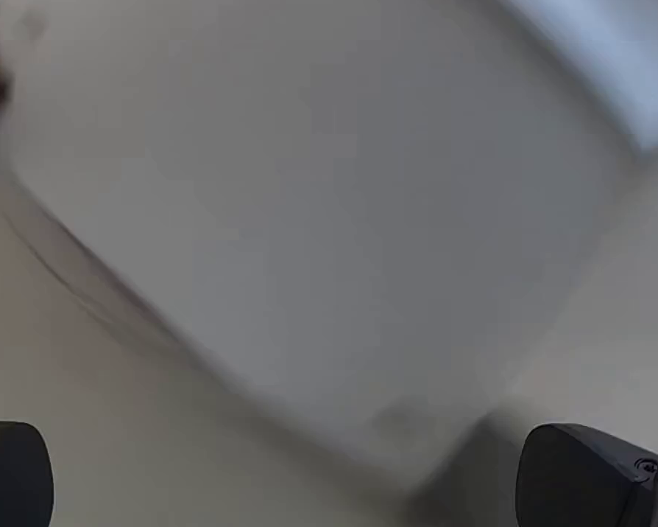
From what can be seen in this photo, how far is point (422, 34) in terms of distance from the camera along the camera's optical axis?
4.918ft

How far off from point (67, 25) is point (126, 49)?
330 millimetres

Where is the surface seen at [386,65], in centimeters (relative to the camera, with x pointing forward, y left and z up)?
(147.7, -23.2, 75.0)

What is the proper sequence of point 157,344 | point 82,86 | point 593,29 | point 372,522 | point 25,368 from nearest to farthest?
point 25,368, point 372,522, point 157,344, point 82,86, point 593,29

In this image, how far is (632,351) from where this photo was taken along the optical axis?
107.8 centimetres

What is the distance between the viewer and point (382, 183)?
1.47m

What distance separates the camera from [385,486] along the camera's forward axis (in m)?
1.41

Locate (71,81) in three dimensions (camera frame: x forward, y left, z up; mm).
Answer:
(1310, 999, 701)

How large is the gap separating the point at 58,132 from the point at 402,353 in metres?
1.54

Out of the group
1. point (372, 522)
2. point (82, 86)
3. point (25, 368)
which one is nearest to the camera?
point (25, 368)

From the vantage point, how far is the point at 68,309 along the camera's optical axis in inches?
36.35

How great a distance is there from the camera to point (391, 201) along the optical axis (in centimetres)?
147.8

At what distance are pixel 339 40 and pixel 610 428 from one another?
1.60 metres

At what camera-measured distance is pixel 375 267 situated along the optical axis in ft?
4.83

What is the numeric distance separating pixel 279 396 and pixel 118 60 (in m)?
1.40

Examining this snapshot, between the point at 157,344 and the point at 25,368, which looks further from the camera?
the point at 157,344

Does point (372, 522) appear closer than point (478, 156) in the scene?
Yes

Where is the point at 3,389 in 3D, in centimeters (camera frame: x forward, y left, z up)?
(52.0, 51.8, -21.8)

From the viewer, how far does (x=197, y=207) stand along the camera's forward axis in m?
1.39

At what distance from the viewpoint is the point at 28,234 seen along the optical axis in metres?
1.03

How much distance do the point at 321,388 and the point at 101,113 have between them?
129.7 centimetres

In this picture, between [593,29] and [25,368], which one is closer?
[25,368]

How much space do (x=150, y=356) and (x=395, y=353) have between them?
84.1cm
